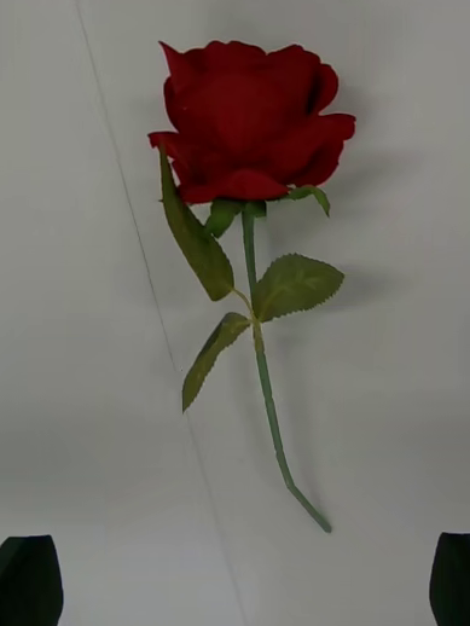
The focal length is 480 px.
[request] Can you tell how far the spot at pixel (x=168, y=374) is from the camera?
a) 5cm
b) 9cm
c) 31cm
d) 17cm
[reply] c)
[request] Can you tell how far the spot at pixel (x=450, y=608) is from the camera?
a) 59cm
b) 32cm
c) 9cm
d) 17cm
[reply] c)
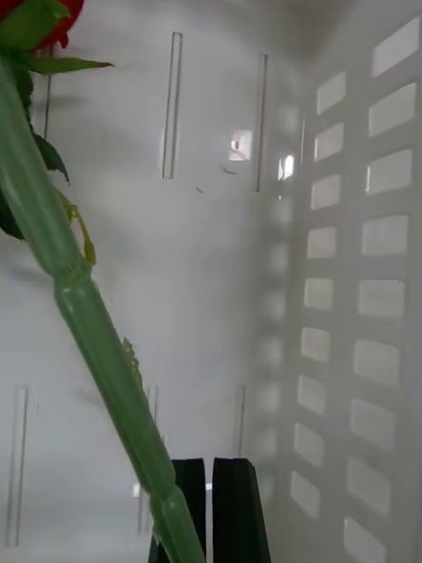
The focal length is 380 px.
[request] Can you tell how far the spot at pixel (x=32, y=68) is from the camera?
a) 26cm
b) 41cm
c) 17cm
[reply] c)
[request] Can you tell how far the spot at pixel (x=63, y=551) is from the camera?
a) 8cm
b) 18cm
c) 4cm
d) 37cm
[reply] b)
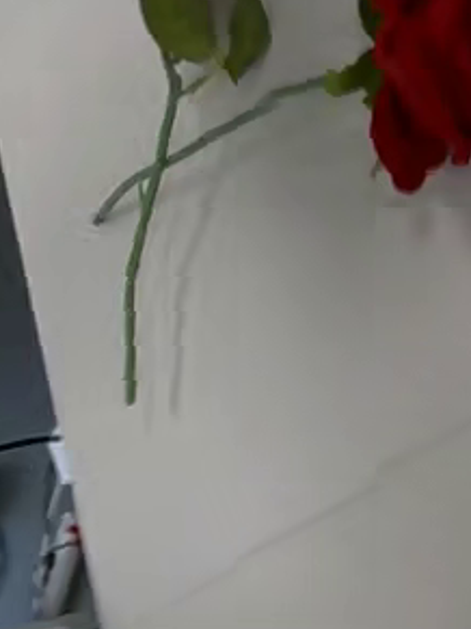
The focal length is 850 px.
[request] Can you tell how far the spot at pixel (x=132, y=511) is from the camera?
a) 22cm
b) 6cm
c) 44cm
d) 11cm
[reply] c)
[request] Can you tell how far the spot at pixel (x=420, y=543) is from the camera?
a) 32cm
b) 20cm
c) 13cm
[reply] a)
